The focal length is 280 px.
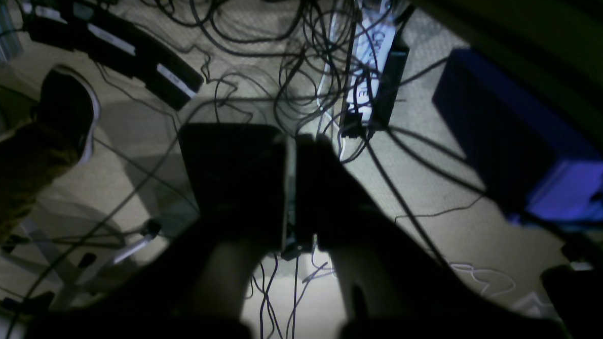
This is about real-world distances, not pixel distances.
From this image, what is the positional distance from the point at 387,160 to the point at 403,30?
0.32m

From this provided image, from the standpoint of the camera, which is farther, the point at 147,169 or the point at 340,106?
the point at 147,169

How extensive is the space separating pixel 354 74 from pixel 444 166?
0.36 metres

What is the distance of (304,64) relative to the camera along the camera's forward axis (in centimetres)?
54.3

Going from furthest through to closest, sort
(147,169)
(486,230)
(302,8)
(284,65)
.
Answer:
(486,230) > (147,169) > (284,65) > (302,8)

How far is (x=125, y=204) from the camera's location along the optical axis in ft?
2.77

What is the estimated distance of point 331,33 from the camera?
50.5 centimetres

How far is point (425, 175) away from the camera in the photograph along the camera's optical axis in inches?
29.41

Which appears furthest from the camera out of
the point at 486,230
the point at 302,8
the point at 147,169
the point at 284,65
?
the point at 486,230

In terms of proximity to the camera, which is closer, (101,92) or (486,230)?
(101,92)

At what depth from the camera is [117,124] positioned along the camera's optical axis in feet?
2.16

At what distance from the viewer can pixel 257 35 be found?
0.52m

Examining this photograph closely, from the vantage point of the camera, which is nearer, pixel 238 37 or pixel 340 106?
pixel 238 37

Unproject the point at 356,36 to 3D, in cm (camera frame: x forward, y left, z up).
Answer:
(50.6, -10.2, 24.5)

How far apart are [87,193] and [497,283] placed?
1428mm

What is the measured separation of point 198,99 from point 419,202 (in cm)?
65.8

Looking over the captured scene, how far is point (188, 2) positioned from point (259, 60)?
15.5 centimetres

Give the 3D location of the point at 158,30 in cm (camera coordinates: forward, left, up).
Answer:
(51.9, 27.1, 26.5)

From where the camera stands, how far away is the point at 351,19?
48.8 centimetres

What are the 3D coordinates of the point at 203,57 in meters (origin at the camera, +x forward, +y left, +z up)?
(0.548, 0.196, 0.224)

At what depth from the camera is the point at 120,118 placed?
25.52 inches

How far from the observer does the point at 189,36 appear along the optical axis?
52.4 cm

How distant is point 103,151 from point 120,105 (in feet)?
0.53
